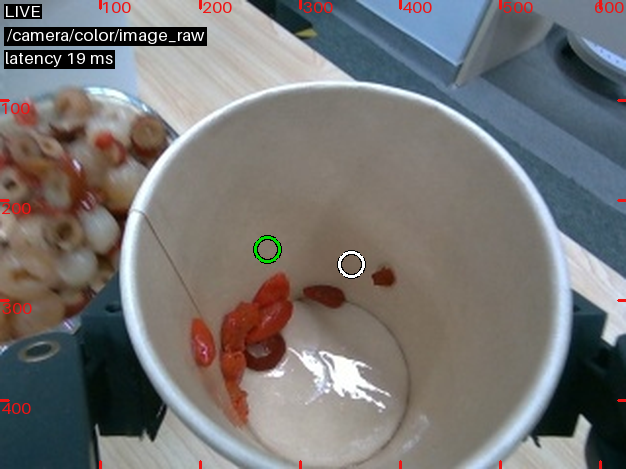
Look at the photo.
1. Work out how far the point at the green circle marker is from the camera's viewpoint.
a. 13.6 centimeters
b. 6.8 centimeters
a. 13.6 centimeters
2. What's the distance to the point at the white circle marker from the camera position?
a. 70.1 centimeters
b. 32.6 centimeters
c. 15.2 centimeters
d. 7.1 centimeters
c. 15.2 centimeters
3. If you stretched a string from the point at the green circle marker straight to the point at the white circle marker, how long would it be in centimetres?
3.3 centimeters
